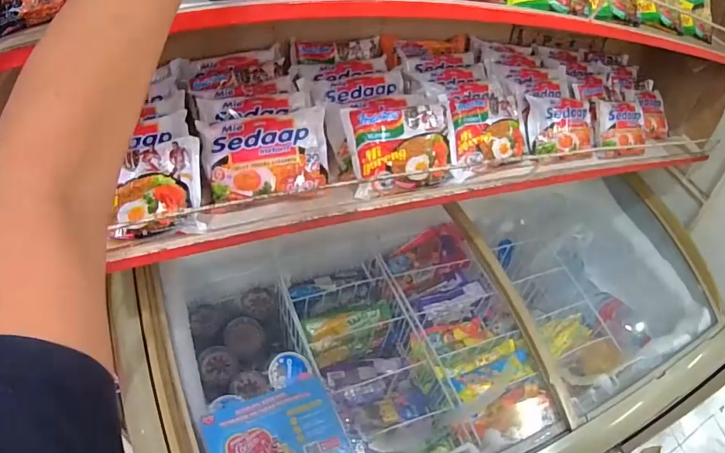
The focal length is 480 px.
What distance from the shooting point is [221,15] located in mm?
589

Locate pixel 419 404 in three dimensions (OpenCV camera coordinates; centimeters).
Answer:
(10.9, 32.9, 83.9)

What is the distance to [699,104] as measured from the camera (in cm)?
86.4

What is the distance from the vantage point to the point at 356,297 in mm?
993

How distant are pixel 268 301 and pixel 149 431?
0.471 meters

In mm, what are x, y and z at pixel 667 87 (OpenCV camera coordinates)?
(685, -325, 879)

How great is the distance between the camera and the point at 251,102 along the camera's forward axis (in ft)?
1.799

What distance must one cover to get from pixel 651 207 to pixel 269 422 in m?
0.955

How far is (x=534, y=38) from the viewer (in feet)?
2.750

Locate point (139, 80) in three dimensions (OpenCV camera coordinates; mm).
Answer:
(-108, -73, 207)

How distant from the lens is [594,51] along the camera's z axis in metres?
0.899

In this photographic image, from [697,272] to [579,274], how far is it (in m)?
0.297

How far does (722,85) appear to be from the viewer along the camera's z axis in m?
0.790

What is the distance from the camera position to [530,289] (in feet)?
3.634

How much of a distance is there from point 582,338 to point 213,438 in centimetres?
78.9

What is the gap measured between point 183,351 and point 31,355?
568 mm

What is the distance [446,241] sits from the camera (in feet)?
3.401

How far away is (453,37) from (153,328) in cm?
65.8
